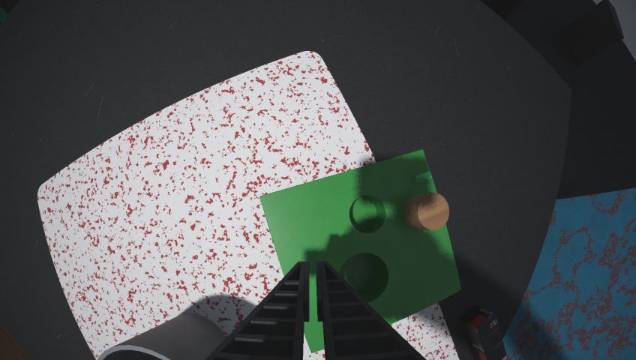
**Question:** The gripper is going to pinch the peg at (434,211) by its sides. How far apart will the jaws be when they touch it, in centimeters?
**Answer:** 3 centimetres

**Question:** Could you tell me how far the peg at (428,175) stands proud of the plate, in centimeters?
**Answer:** 2 centimetres

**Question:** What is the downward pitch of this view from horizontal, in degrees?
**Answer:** 79 degrees

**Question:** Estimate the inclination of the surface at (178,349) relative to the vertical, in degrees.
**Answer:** 7 degrees

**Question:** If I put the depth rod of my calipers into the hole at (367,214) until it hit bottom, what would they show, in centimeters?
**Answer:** 2 centimetres

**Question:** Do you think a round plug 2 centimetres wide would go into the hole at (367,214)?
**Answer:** yes

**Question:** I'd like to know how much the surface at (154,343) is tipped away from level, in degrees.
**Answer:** 83 degrees

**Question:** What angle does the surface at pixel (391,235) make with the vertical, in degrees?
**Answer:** 90 degrees

